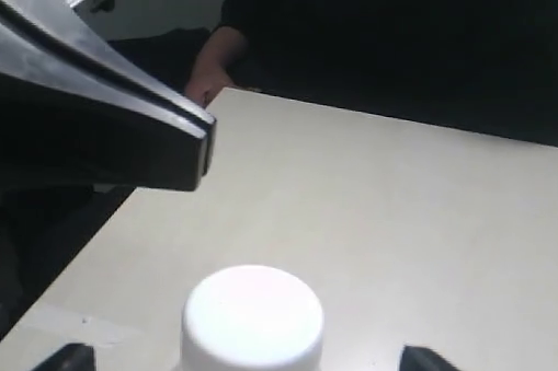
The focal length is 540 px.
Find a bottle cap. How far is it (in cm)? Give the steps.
Position in the image: (252, 319)
Opposite edges: (182, 339), (321, 339)
Size in pixels = 321 - 182 = 139 px
Physical size ~ 3.7 cm
Distance = focal length * physical size / size in pixels = 540 * 3.7 / 139 = 14.4 cm
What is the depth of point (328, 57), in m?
0.69
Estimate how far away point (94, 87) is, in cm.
14.8
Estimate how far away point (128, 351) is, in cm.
33.3
